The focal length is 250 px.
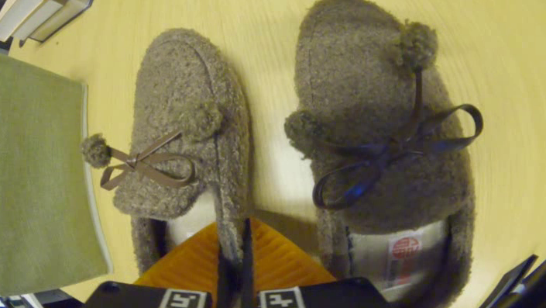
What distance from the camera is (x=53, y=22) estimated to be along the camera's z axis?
0.796 feet

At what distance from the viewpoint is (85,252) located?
0.654 feet

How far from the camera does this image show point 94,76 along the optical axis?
0.236 metres

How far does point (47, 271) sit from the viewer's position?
0.142 meters

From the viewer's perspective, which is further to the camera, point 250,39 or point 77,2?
point 77,2

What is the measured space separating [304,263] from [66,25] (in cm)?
50.1

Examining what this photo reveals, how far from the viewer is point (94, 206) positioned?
0.743 ft

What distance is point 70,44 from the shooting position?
10.25 inches

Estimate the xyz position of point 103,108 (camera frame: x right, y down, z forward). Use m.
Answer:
(-0.183, -0.053, 0.227)

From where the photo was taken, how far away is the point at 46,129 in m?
0.175

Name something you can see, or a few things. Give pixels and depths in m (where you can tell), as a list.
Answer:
- wooden table [511,39]
- storage box [23,171]: 0.144 m

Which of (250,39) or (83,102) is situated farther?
(83,102)

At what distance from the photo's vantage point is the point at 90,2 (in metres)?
0.256

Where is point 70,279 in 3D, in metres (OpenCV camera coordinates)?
(-0.194, 0.160, 0.167)

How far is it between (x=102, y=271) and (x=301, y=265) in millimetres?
256

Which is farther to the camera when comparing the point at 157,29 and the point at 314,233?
the point at 157,29

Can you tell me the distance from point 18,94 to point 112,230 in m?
0.190

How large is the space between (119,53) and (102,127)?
0.101 m
